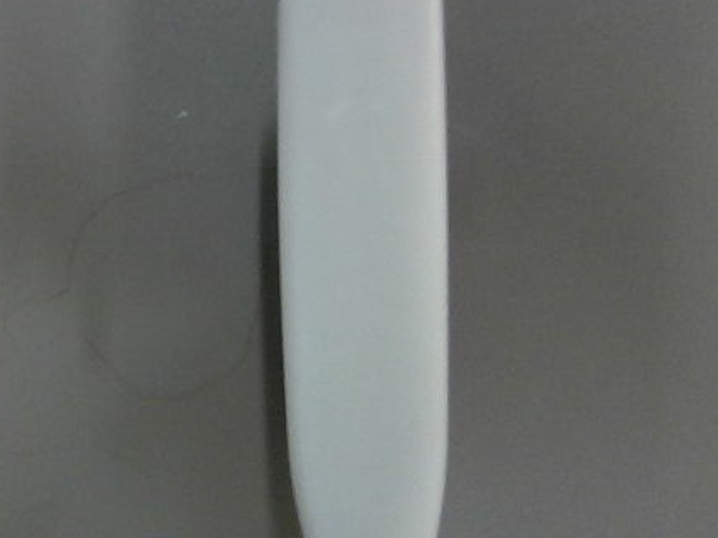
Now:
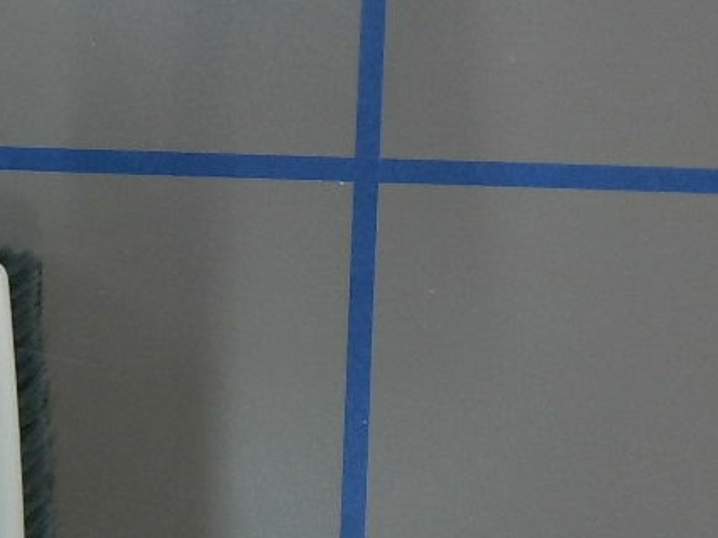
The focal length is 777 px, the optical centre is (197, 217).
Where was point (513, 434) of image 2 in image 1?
out of view
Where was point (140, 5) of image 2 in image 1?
out of view
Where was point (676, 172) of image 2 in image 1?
out of view
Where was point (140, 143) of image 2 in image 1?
out of view
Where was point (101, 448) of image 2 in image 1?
[469, 286]
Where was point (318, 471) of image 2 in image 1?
out of view
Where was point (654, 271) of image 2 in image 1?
out of view
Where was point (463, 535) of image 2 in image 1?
out of view
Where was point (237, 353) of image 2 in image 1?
[673, 158]
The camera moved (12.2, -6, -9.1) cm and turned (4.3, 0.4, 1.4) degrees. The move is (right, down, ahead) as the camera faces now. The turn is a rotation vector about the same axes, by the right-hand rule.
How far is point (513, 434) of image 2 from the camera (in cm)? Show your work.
In image 1: out of view, so can't triangulate
Depth ≈ 31.2 cm
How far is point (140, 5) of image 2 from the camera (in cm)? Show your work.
In image 1: out of view, so can't triangulate
Depth ≈ 32.6 cm
